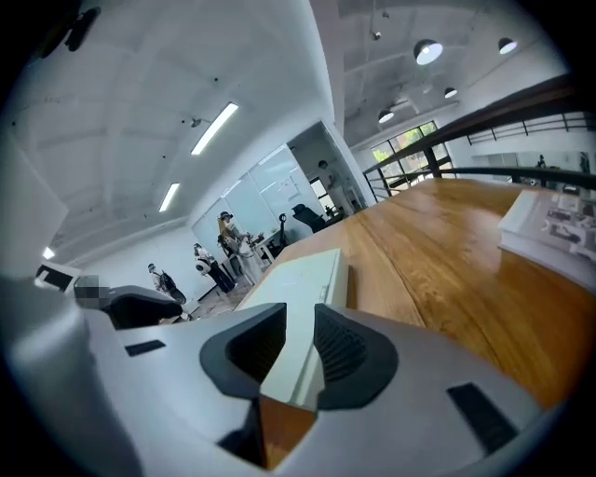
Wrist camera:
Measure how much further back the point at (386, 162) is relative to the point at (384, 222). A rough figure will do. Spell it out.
Eighty-eight centimetres.
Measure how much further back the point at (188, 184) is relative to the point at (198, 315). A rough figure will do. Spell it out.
Eighty-seven centimetres.
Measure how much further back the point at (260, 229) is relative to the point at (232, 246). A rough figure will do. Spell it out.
One hundred thirty-two centimetres.
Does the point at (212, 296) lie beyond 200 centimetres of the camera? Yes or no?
Yes.
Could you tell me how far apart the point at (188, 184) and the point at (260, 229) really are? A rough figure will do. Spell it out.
Two hundred ninety centimetres.
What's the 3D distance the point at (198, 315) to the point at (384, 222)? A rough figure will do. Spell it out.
Four hundred sixteen centimetres.
